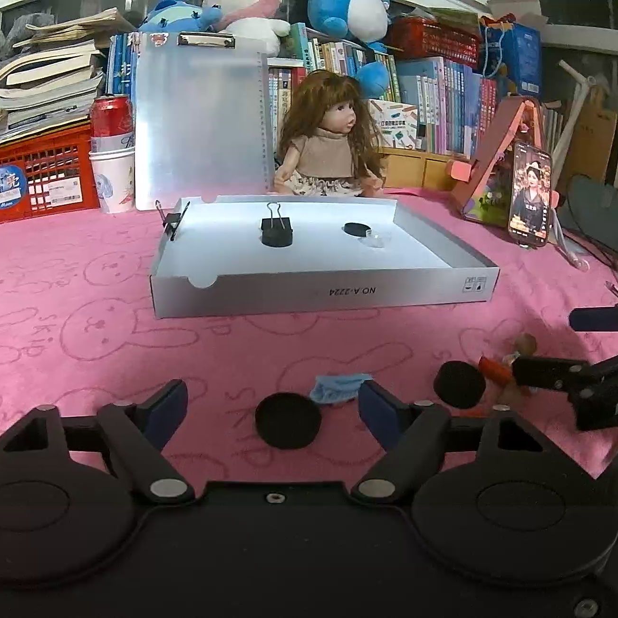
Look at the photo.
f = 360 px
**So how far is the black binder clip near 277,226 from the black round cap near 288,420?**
0.272 m

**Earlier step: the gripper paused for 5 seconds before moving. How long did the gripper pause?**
5 seconds

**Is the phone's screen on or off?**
The phone's screen is on.

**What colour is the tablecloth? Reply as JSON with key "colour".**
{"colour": "pink"}

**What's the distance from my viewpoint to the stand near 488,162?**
0.485 m

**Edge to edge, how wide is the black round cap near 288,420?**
0.034 m

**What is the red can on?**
The red can is on top of a white paper cup.

